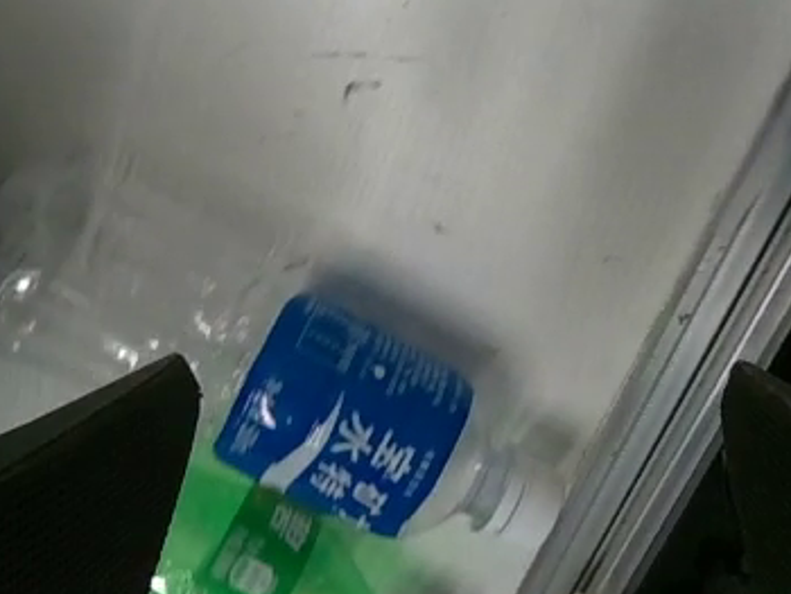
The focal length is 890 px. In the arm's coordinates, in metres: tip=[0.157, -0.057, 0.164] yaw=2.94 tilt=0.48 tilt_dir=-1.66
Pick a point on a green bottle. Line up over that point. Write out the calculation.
Green bottle: pixel (258, 588)
Where the gripper would land: (506, 135)
Gap right in the image ≈ -0.083 m
Gap up in the image ≈ -0.150 m
Image right, in the arm's axes = (cos(yaw), sin(yaw)) = (cos(2.94), sin(2.94)) = (-0.980, 0.200)
Image up, in the arm's axes = (-sin(yaw), cos(yaw)) = (-0.200, -0.980)
Move = gap right * image right + gap up * image up = -0.083 * (-0.980, 0.200) + (-0.150) * (-0.200, -0.980) = (0.111, 0.130) m
Goal = tip + move = (0.157, -0.057) + (0.111, 0.130) = (0.268, 0.073) m
Length of the move = sqrt(0.111^2 + 0.130^2) = 0.171 m
Lined up already (within 0.02 m)? 0.171 >= 0.02, so no
